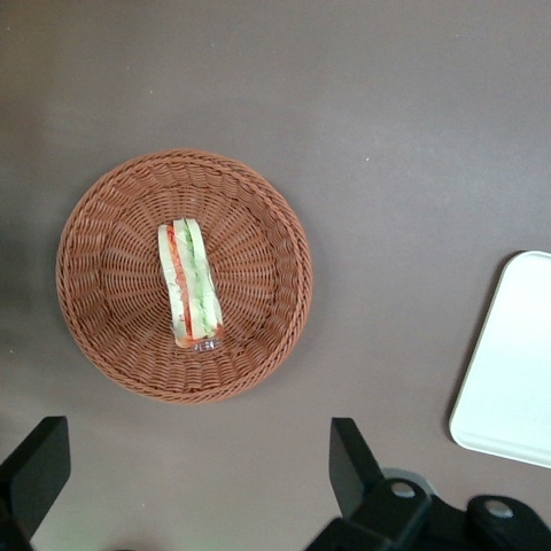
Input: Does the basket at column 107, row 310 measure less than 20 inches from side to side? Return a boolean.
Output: True
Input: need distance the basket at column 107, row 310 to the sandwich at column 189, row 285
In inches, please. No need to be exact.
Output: About 6 inches apart.
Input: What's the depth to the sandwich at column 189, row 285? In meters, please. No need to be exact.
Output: I'd say 0.47 meters.
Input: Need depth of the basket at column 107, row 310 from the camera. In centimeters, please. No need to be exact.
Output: It's roughly 56 centimeters from the lens.
